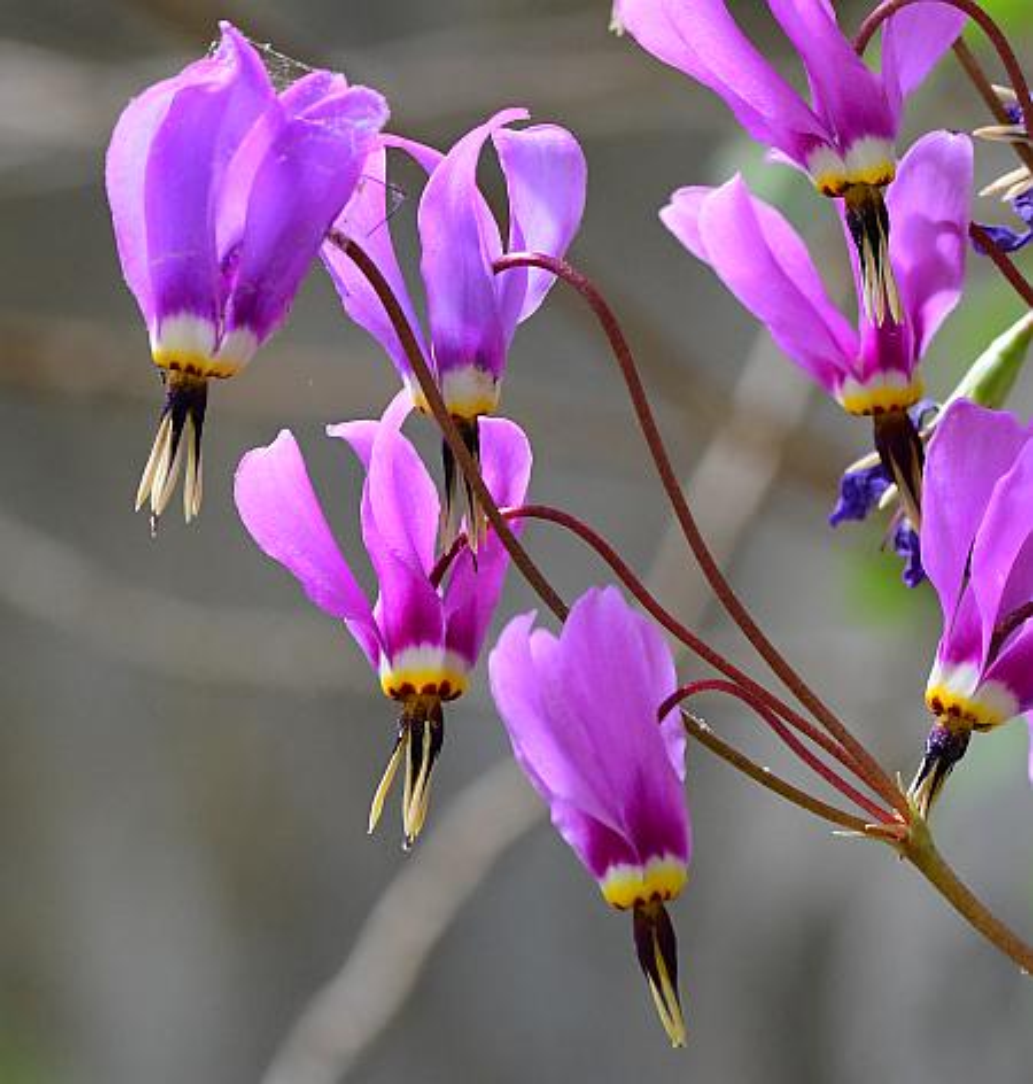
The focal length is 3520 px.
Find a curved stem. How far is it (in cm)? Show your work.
Location: (696, 538)
Opposite edges: (540, 253), (903, 814)
Span in the image = √((903 − 540)² + (814 − 253)²) = 668 px
True span ≈ 3.6 cm
Depth = focal length × true span / span in the image = 3520 × 3.6 / 668 = 19.0 cm
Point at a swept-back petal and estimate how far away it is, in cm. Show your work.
Location: (198, 173)
Opposite edges: (164, 315), (230, 28)
Span in the image = √((230 − 164)² + (315 − 28)²) = 294 px
True span ≈ 1.5 cm
Depth = focal length × true span / span in the image = 3520 × 1.5 / 294 = 18.0 cm
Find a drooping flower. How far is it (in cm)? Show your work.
Location: (226, 221)
Opposite edges: (152, 510), (258, 56)
Span in the image = √((258 − 152)² + (510 − 56)²) = 466 px
True span ≈ 2.4 cm
Depth = focal length × true span / span in the image = 3520 × 2.4 / 466 = 18.1 cm
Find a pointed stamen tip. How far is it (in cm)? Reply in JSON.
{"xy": [659, 965], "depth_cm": 19.5}
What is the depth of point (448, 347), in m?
0.20
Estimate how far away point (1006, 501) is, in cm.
18.8
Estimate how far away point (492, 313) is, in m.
0.20
